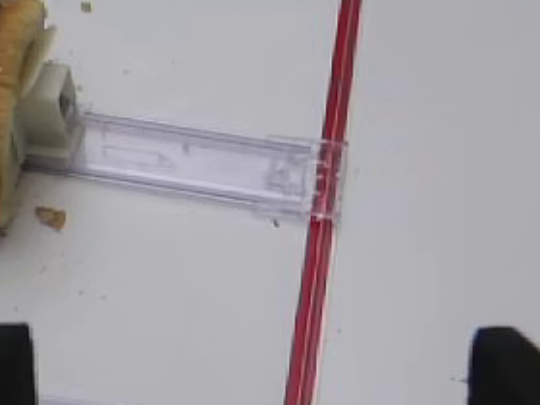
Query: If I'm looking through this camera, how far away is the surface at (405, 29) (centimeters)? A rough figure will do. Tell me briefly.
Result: In this image, the depth of the surface at (405, 29) is roughly 46 cm.
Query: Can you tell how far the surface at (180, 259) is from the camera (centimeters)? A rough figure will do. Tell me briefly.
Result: From where the picture was taken, the surface at (180, 259) is about 38 cm away.
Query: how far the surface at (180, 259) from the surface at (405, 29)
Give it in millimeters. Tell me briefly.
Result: A string stretched from the surface at (180, 259) to the surface at (405, 29) would measure 167 mm.
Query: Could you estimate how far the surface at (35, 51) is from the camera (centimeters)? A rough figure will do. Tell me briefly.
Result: The surface at (35, 51) appears at a camera distance of 35 cm.
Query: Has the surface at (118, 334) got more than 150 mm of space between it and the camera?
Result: yes
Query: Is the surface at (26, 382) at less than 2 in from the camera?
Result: no
